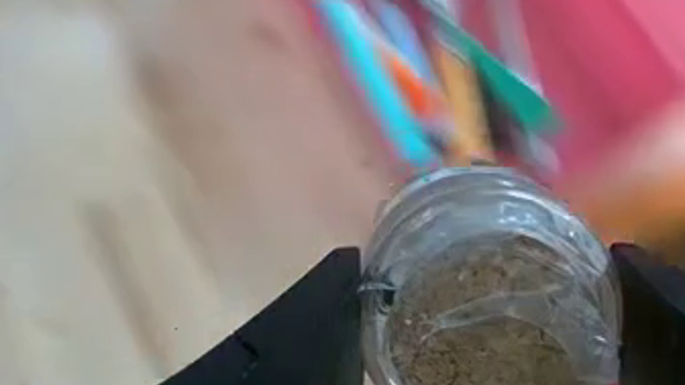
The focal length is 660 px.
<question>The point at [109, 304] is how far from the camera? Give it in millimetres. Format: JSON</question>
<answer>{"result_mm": 349}</answer>
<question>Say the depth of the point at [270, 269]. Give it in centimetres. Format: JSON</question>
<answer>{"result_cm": 34.7}</answer>
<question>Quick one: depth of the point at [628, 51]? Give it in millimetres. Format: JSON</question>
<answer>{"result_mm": 361}</answer>
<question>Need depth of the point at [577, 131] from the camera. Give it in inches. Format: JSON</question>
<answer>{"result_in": 13.8}</answer>
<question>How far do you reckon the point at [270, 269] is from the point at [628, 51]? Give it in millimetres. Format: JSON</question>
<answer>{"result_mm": 233}</answer>
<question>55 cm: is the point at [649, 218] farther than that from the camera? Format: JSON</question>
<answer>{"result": false}</answer>
